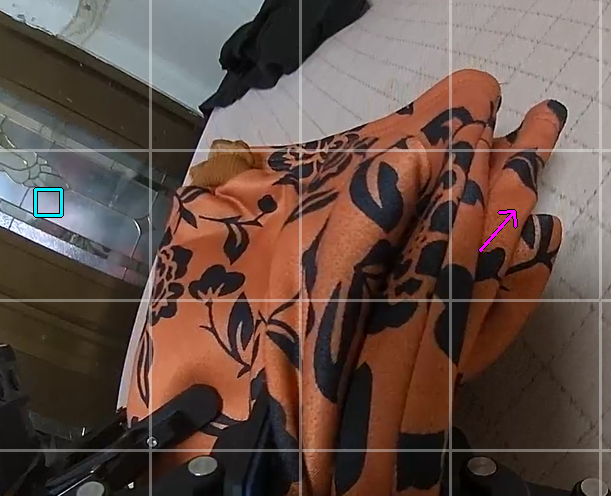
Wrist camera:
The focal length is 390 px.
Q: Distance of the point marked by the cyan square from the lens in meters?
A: 0.881 m.
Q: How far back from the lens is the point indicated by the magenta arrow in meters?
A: 0.089 m.
